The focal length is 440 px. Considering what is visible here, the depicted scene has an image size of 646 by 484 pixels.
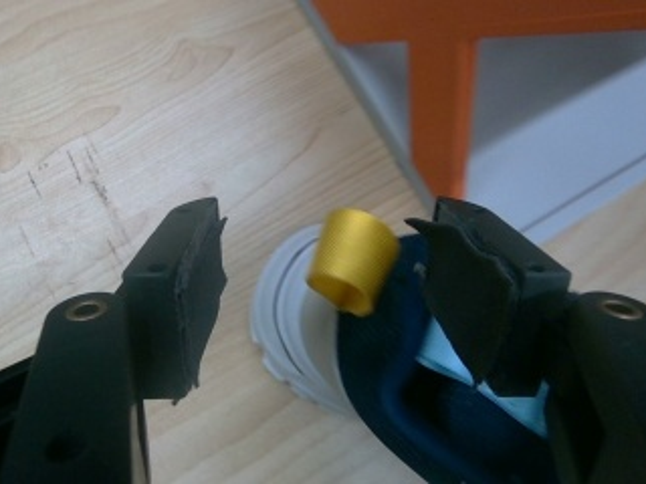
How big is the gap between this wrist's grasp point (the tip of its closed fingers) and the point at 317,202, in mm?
114

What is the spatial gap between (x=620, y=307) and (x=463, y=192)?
0.141 m

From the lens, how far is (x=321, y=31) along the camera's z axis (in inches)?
9.21

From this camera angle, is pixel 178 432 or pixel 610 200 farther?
pixel 610 200

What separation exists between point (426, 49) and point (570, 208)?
0.123 meters

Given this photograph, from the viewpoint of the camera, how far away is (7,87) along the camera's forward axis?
0.206 m

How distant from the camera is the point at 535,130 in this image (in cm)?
24.2

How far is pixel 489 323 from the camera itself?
85mm

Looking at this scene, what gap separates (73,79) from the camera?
212mm

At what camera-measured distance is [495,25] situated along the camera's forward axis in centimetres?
14.0

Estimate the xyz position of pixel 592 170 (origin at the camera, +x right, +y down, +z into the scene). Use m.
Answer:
(0.144, -0.038, 0.242)

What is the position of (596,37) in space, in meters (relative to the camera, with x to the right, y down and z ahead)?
(0.156, -0.117, 0.259)

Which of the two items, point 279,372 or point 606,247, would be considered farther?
point 606,247

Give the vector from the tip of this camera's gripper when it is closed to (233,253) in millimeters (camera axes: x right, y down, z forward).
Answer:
(-42, 10, 102)

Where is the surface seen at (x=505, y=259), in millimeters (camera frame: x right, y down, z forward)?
(34, 3, 84)

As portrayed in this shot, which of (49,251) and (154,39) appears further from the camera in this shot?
(154,39)

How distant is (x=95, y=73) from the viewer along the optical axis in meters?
0.215

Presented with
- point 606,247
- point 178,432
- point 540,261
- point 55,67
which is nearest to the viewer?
point 540,261

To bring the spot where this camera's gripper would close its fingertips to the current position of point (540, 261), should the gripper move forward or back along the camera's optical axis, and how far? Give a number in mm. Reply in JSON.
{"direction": "back", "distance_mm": 26}

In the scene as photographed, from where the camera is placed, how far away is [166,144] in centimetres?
21.4

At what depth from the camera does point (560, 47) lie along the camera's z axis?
25.4 cm

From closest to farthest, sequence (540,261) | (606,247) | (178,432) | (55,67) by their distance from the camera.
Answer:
(540,261), (178,432), (55,67), (606,247)

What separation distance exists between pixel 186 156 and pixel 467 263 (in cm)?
16.3

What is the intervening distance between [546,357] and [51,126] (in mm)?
228

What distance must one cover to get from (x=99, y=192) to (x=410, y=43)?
155mm

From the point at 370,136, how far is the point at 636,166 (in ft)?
0.485

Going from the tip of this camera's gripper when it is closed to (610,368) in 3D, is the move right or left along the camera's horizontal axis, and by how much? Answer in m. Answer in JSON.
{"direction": "right", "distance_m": 0.041}
